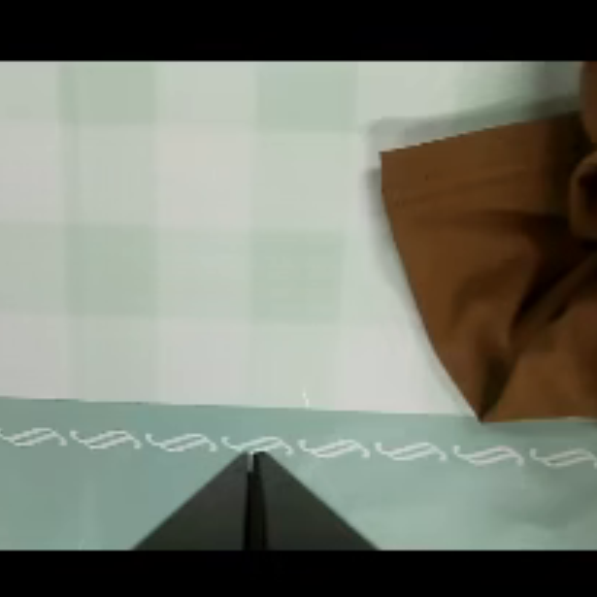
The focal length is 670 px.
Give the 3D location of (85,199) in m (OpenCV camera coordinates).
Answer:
(-0.094, -0.044, 0.292)

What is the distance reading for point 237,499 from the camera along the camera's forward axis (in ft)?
0.506

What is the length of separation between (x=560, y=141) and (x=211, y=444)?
206 millimetres

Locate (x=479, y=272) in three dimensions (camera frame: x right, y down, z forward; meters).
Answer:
(0.080, -0.011, 0.305)

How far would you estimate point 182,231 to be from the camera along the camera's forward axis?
0.298 metres

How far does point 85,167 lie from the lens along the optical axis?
0.288 metres

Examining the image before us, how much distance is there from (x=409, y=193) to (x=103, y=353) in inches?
6.16

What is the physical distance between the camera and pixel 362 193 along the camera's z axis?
0.980 ft

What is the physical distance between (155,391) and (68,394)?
42mm

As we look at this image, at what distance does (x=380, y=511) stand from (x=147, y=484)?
11.8 centimetres

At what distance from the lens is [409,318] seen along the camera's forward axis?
0.313 m

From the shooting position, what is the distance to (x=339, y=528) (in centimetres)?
14.0

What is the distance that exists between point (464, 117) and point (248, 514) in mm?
200

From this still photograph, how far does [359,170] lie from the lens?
296mm

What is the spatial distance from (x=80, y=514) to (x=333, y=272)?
0.573ft

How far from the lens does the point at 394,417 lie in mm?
323

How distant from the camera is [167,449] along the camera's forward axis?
1.049 feet

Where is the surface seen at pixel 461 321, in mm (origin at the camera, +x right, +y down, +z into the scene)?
(73, 11, 308)
